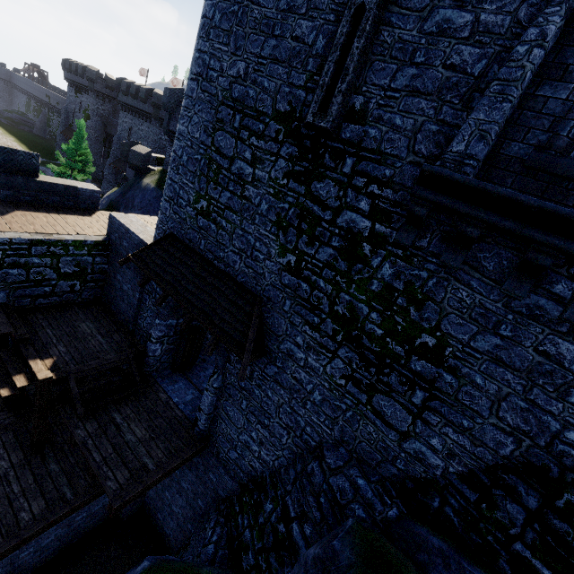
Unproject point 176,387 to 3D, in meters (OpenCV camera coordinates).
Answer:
(-4.28, 3.86, 11.09)

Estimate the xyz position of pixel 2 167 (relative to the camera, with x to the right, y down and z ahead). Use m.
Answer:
(-10.88, -4.57, 10.96)

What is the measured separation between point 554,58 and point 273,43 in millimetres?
5489

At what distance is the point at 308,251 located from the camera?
22.3ft

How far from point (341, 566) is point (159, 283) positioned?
7931 millimetres

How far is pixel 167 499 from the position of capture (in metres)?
11.4

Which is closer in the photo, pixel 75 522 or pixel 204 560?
pixel 204 560

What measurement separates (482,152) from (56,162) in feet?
229

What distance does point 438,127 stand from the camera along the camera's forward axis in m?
5.09

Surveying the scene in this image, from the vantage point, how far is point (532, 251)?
4227 mm

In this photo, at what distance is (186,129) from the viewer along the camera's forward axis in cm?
870

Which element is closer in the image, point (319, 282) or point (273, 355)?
point (319, 282)

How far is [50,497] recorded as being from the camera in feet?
28.4

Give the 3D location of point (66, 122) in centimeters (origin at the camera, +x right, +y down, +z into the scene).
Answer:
(-4167, -3114, 5431)

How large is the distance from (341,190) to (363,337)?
3.23 meters

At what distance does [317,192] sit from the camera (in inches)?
257

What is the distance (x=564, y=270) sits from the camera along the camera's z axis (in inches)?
172

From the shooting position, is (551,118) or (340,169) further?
(340,169)

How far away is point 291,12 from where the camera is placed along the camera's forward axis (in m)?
6.41

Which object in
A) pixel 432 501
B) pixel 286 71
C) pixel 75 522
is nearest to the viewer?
pixel 432 501

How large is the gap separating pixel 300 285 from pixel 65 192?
40.3 feet

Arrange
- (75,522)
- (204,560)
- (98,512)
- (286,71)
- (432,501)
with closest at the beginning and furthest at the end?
(432,501)
(286,71)
(204,560)
(75,522)
(98,512)

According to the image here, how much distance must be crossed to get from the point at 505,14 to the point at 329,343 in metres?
6.44
